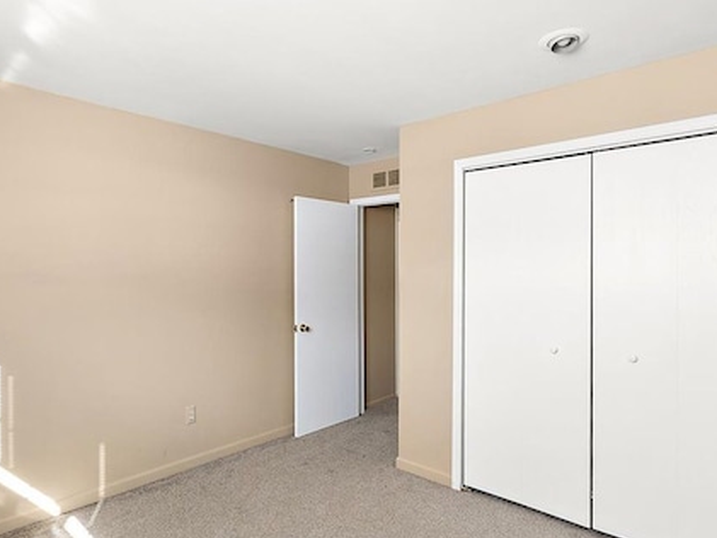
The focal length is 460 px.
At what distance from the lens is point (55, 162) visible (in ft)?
8.79

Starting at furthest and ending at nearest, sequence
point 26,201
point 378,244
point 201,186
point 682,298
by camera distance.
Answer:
point 378,244
point 201,186
point 26,201
point 682,298

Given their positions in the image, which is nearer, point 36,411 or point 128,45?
point 128,45

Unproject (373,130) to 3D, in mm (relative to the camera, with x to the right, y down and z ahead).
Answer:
(112, -995, 3339)

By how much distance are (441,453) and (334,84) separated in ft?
7.77

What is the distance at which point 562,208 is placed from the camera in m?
2.55

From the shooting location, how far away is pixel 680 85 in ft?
7.17

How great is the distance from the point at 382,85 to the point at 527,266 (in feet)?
4.29

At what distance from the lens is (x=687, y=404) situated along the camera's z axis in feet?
7.05

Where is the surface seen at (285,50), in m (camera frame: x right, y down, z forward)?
(-0.34, -1.01, 2.15)

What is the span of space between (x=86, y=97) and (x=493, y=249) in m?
2.59

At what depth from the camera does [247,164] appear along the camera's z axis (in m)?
3.67

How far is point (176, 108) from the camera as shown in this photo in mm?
2934

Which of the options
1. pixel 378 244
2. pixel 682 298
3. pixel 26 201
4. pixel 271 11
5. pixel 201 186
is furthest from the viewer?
pixel 378 244

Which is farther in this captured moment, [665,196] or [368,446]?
[368,446]

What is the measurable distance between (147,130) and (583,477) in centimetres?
336

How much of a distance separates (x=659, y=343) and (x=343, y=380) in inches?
105

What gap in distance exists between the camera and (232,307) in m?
3.55

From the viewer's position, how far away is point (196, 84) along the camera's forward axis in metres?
2.55

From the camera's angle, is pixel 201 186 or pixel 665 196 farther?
pixel 201 186

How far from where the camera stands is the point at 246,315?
144 inches

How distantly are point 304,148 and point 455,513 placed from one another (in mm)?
2906

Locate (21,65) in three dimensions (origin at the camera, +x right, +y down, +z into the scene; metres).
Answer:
(-1.66, -1.00, 2.30)
